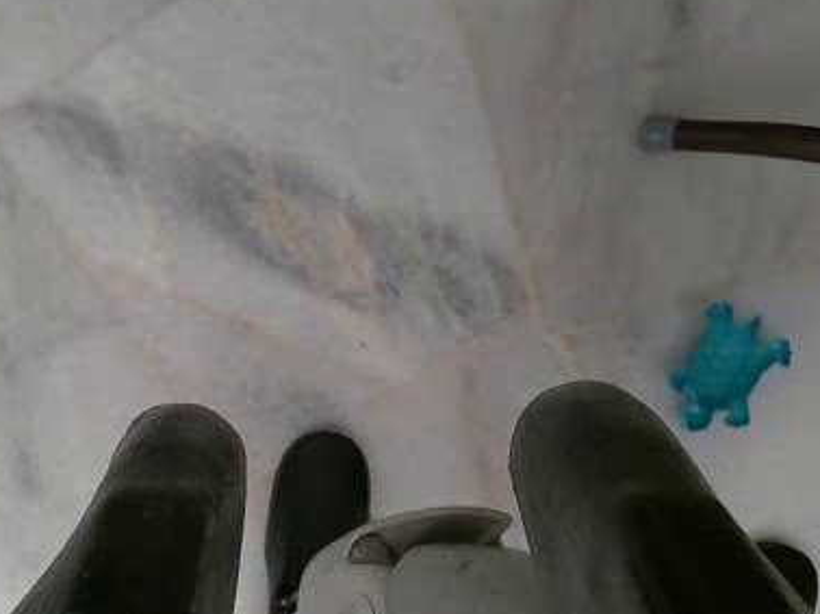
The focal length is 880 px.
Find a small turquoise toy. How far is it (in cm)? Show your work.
Position in the image: (729, 361)
Edge pixels: (699, 429), (758, 318)
Size in the image = sqrt((758 - 699)^2 + (429 - 318)^2) = 126 px
Physical size ≈ 9.3 cm
Depth = focal length * physical size / size in the image = 880 * 9.3 / 126 = 65.0 cm
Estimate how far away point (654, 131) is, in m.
0.64
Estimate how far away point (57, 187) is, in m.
0.63
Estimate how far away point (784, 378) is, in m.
0.65
